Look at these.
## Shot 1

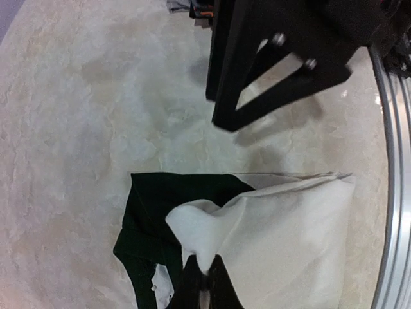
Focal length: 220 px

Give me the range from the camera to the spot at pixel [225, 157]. About 224 millimetres.
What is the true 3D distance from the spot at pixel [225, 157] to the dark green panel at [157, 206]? About 85 millimetres.
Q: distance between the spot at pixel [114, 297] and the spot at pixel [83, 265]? About 52 millimetres.
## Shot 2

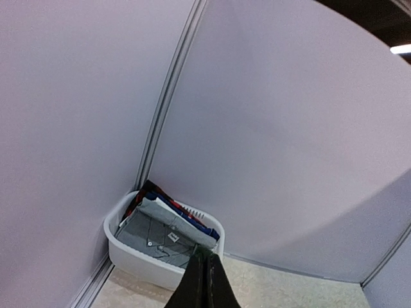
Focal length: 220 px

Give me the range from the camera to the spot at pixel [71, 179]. About 312 millimetres.
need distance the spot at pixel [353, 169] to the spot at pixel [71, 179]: About 808 millimetres.
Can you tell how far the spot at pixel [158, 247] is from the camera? About 617 millimetres.
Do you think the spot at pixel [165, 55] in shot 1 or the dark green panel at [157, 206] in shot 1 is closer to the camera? The dark green panel at [157, 206] in shot 1.
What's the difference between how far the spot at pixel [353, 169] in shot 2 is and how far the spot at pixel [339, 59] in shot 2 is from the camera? About 95 millimetres.
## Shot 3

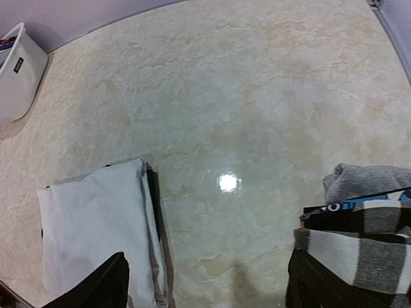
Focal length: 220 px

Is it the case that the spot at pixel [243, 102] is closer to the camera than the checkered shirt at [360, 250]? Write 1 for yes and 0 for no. 0
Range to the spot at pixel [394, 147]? About 229 millimetres.
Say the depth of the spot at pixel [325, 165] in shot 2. About 649 millimetres.
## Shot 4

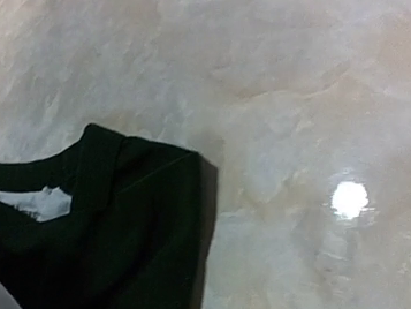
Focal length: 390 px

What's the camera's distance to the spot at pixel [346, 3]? About 189 millimetres.
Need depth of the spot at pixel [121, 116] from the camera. About 241 millimetres.
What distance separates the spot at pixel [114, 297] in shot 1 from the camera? About 201 millimetres.
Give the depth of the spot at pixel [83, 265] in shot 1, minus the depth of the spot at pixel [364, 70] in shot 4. 33 millimetres.
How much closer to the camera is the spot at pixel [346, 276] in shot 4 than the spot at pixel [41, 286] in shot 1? 48 millimetres.
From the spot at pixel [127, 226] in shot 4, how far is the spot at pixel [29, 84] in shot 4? About 175 millimetres.
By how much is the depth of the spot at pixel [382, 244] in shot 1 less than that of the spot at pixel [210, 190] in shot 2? 531 millimetres.
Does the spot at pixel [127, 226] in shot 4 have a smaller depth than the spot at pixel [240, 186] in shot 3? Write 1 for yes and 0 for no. 1
